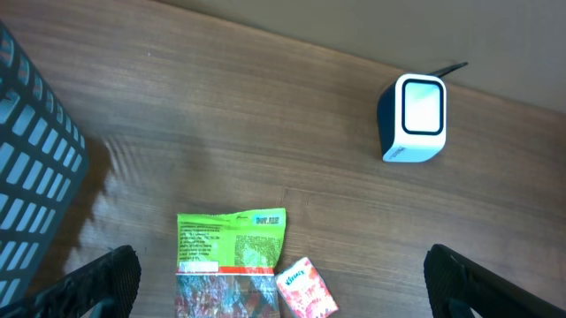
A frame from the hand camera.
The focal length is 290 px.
**Question:** How far must the end effector travel sideways and vertically to aim directly at the red-and-white tissue packet?
**Answer:** 25 millimeters right; 225 millimeters down.

**Question:** i need the depth for the red-and-white tissue packet
**Answer:** About 355 millimeters.

**Question:** lateral delta fingertips to the white barcode scanner
**Answer:** 194 millimeters right.

**Question:** How far apart are the fingertips and the green snack bag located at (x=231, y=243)?
**Answer:** About 284 millimeters.

